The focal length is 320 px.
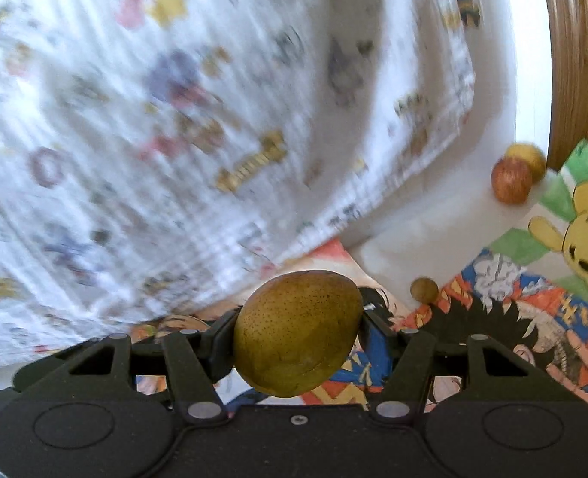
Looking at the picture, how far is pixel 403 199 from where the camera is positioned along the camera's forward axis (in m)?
0.394

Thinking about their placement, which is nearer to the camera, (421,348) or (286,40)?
(421,348)

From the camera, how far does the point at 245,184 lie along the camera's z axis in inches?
10.61

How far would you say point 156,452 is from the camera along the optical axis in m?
0.041

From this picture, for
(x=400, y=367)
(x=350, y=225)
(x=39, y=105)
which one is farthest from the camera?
(x=350, y=225)

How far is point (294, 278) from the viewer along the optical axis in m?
0.125

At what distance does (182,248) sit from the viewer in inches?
11.04

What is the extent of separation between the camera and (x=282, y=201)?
0.292m

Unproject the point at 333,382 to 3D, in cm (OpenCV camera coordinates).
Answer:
(3.5, 12.6, 26.3)

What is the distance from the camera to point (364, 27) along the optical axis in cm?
25.1

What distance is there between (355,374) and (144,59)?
0.308 m

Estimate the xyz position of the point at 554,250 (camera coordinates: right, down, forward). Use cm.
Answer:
(31.4, 1.4, 29.5)

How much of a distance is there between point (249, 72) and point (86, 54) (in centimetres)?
12.8

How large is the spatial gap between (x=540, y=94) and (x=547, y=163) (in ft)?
0.367

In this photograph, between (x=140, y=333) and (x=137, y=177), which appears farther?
(x=140, y=333)

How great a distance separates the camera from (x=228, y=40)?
20.0 cm

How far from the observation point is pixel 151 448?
4.2 centimetres

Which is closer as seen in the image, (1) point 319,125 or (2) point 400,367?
(2) point 400,367

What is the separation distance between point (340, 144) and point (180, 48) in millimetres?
176

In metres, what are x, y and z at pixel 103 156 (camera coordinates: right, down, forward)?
(-0.147, -0.063, 0.211)

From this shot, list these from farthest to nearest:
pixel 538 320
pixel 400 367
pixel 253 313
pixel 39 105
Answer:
pixel 538 320 > pixel 39 105 > pixel 253 313 > pixel 400 367

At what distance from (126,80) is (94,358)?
7.88 inches

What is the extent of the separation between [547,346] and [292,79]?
1.073ft
